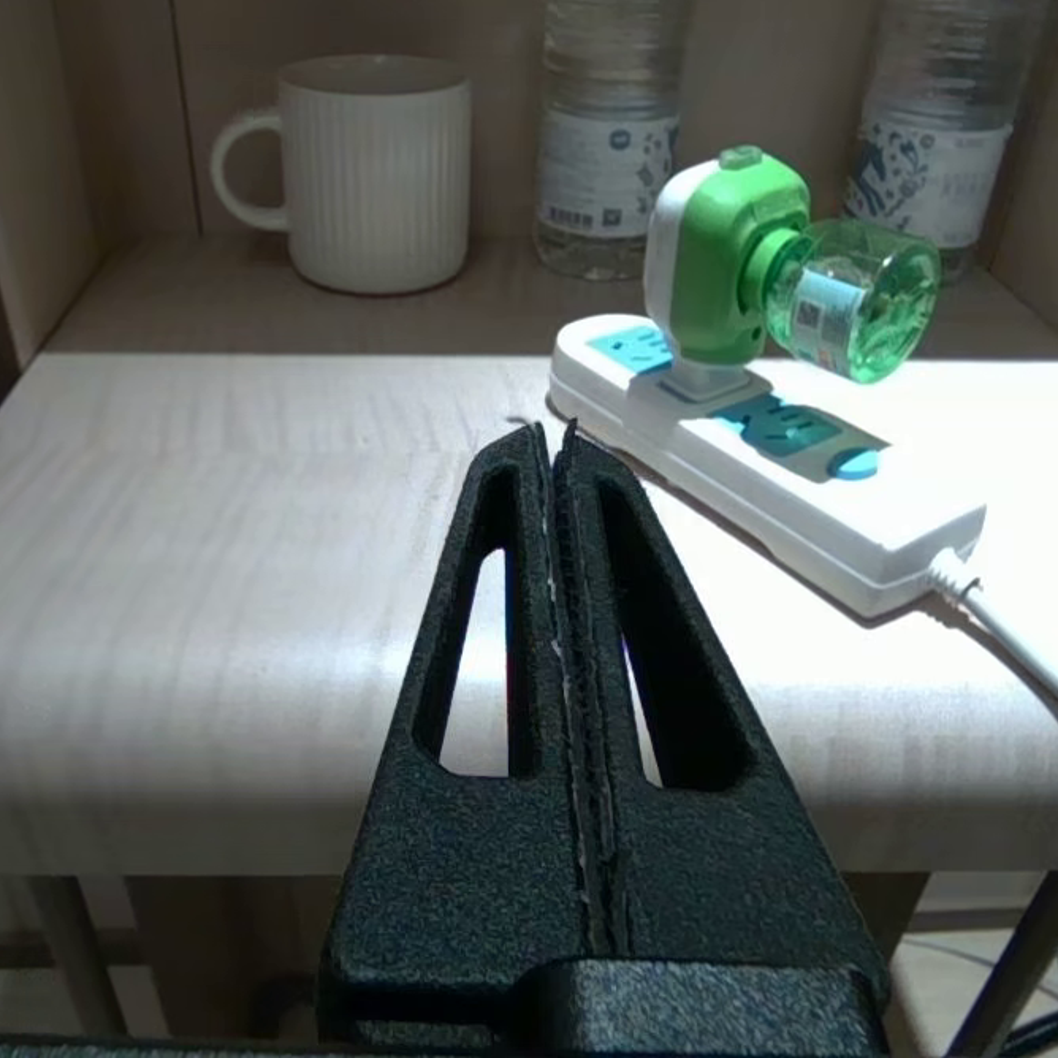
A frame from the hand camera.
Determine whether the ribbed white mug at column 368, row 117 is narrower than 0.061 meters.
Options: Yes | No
No
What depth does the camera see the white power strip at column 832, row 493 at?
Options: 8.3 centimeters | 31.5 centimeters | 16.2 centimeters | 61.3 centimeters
31.5 centimeters
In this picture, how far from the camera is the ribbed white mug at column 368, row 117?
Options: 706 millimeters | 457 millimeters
457 millimeters
